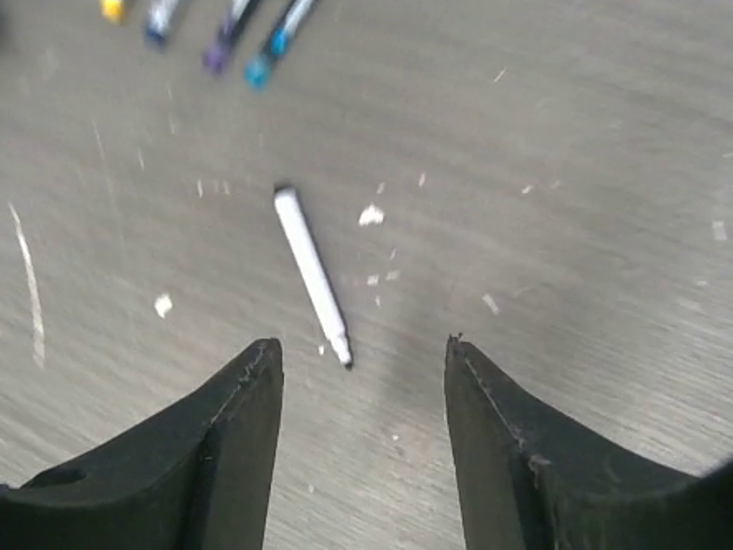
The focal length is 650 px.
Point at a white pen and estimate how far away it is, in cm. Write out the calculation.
Position in the image: (286, 200)
Endpoints: (280, 185), (347, 367)
Size in the image = √((347 − 280)² + (367 − 185)²) = 194 px
Real size ≈ 8.7 cm
Depth = focal length × real size / size in the image = 650 × 8.7 / 194 = 29.1 cm
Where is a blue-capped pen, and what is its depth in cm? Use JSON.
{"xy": [274, 50], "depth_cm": 29.4}
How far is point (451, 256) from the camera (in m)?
0.279
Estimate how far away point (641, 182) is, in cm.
26.5
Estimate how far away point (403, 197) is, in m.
0.284
